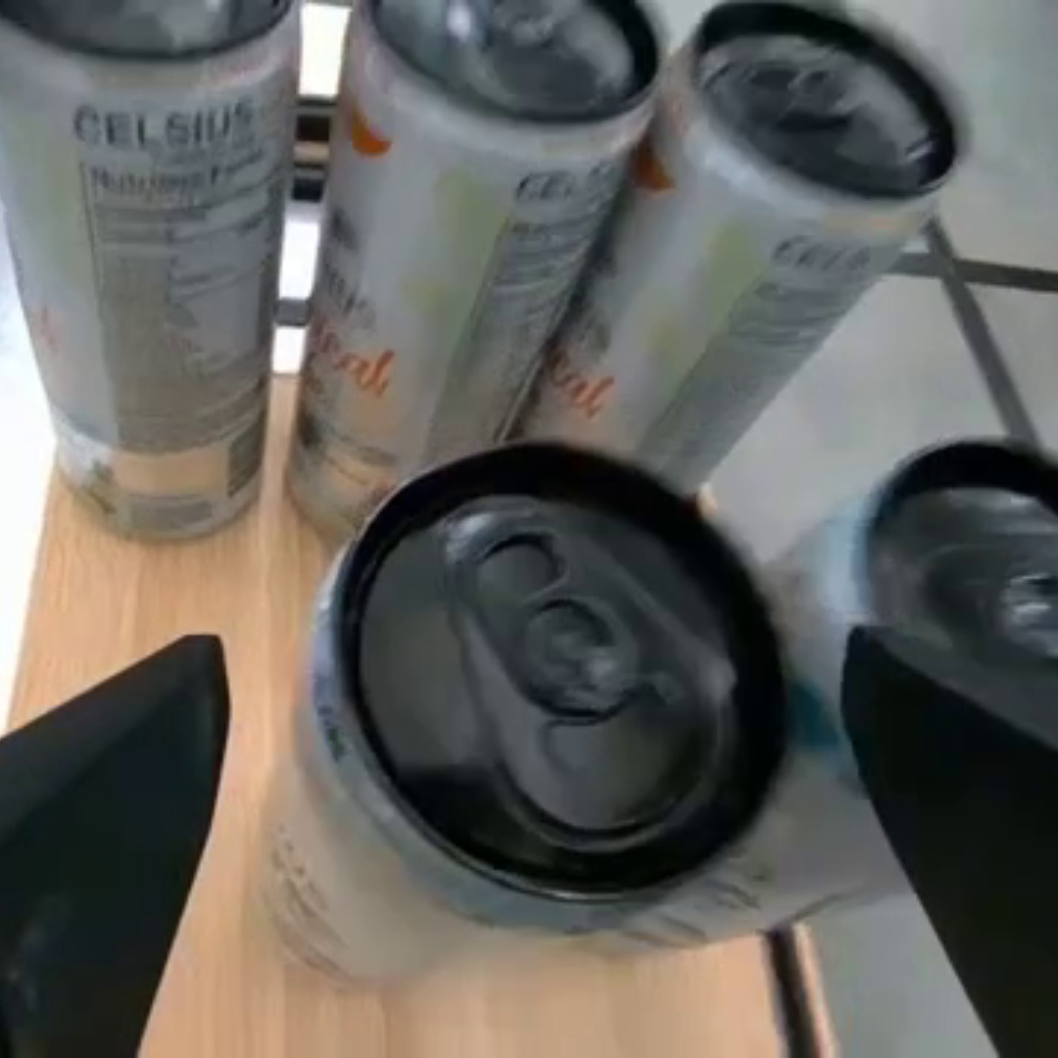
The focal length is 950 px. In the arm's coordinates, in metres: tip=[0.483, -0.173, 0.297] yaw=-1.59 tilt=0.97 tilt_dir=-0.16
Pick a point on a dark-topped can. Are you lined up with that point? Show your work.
Dark-topped can: pixel (542, 659)
Spot straight below the gripper: (531, 687)
Gap right in the image ≈ 0.000 m
Gap up in the image ≈ 0.002 m
Image right, in the arm's axes = (cos(yaw), sin(yaw)) = (cos(-1.59), sin(-1.59)) = (-0.019, -1.000)
Image up, in the arm's axes = (-sin(yaw), cos(yaw)) = (1.000, -0.019)
Move = gap right × image right + gap up × image up = 0.000 × (-0.019, -1.000) + 0.002 × (1.000, -0.019) = (0.002, 0.000) m
New position = tip + move = (0.483, -0.173) + (0.002, 0.000) = (0.485, -0.173) m
Length of the move = √(0.002² + 0.000²) = 0.002 m
Lined up (within 0.02 m)? 0.002 < 0.02, so yes
